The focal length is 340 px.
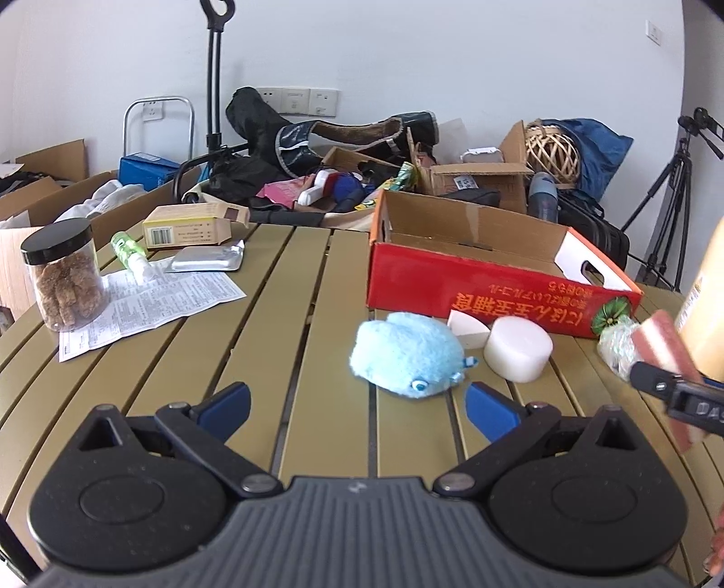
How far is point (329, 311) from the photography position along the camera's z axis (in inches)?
13.27

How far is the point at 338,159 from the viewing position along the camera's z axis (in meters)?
0.825

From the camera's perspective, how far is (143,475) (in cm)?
5.3

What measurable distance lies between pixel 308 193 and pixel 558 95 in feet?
3.058

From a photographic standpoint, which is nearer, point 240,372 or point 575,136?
point 240,372

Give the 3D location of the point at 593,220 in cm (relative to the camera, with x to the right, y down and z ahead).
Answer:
(47.4, -16.7, 55.6)

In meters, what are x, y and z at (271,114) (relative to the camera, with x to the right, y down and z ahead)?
(-0.259, -0.545, 0.850)

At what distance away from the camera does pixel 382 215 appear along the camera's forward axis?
1.404 feet

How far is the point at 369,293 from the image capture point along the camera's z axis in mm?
338

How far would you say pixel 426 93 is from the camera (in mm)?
881

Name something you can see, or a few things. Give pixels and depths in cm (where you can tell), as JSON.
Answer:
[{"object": "white foam cylinder", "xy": [518, 346], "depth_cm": 26.5}, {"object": "yellow carton", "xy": [190, 226], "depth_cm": 41.3}, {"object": "foil pack", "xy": [208, 260], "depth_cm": 38.0}, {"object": "white wedge", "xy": [466, 324], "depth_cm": 30.6}, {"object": "black-lidded jar", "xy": [64, 276]}, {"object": "printed leaflet", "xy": [150, 299], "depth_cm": 31.4}]

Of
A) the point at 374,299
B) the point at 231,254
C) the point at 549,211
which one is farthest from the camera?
the point at 549,211

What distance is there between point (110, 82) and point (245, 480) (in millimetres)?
1425

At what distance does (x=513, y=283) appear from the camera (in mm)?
311

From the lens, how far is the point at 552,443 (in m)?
0.081

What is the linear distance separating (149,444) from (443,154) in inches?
38.32

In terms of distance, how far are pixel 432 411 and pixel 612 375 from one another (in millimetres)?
225

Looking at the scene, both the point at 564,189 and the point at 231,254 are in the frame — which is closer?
the point at 231,254
